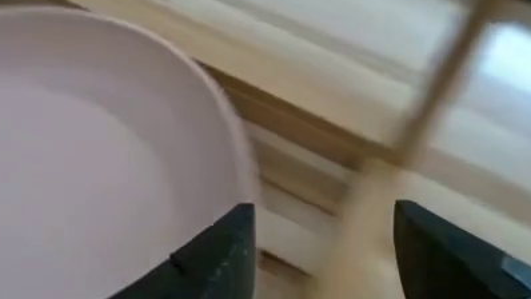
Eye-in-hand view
Depth-wise, along the approach, the plate at <26, 159> lies in front of the fingers by 71 mm.
The horizontal offset in the image from the tool tip to the plate at <26, 159> is 120 mm left.
